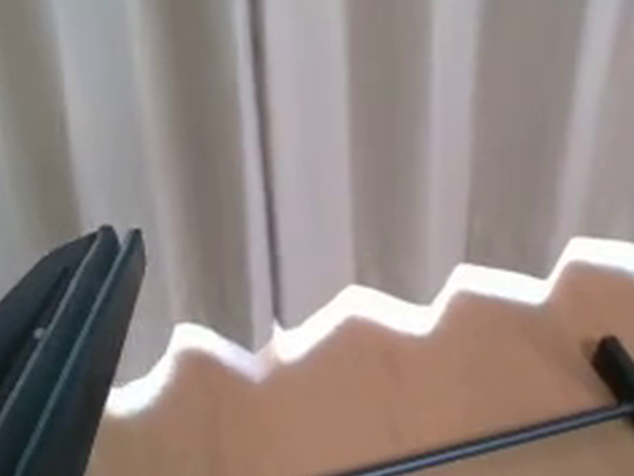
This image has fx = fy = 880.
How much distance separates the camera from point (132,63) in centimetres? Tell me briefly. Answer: Measured from the camera, point (132,63) is 98.7 centimeters away.
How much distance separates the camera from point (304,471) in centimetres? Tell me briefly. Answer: Measured from the camera, point (304,471) is 108.5 centimeters away.
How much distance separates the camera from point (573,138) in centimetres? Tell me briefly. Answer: Measured from the camera, point (573,138) is 118.4 centimeters away.
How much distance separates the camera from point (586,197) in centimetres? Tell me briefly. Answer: Measured from the camera, point (586,197) is 132.5 centimeters away.
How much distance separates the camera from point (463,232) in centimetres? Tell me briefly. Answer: Measured from the camera, point (463,232) is 129.2 centimeters away.
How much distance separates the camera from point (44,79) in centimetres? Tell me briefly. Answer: Measured from the camera, point (44,79) is 93.1 centimeters away.
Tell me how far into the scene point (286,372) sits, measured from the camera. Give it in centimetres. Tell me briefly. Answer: In this image, the depth of point (286,372) is roughly 121.5 centimeters.
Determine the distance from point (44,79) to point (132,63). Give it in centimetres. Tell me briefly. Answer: Point (44,79) and point (132,63) are 10.0 centimeters apart.
